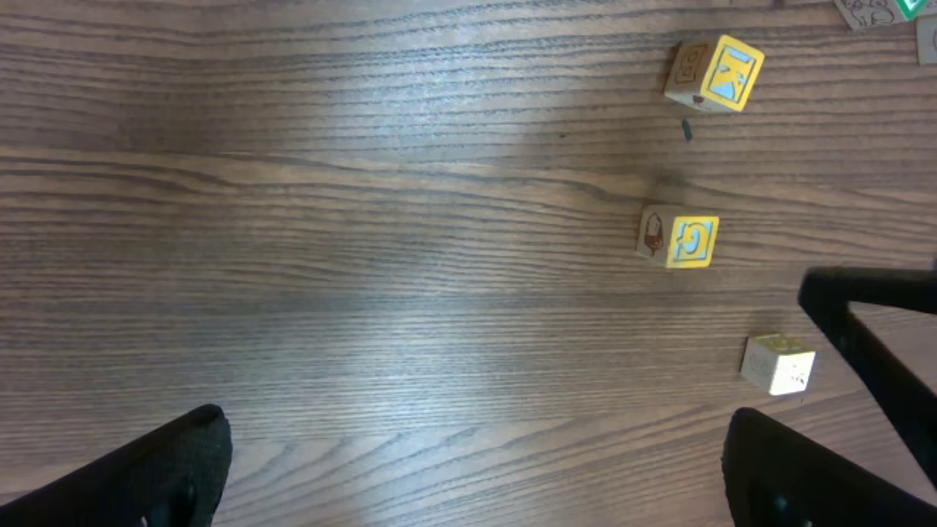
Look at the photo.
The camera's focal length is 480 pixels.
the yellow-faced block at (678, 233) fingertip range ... 21cm
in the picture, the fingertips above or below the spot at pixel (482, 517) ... above
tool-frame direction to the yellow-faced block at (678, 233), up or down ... down
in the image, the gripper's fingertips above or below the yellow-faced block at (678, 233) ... below
